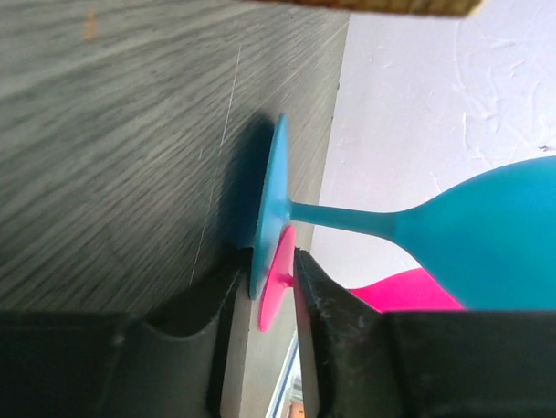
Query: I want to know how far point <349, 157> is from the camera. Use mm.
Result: 427 millimeters
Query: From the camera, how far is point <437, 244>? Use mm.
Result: 132 millimeters
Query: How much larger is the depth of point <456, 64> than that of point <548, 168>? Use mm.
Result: 225 millimeters
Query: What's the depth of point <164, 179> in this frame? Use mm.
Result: 79 millimeters
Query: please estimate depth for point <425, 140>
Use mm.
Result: 390 millimeters
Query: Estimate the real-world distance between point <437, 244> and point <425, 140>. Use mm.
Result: 291 millimeters
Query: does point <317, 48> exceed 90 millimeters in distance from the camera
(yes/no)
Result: yes
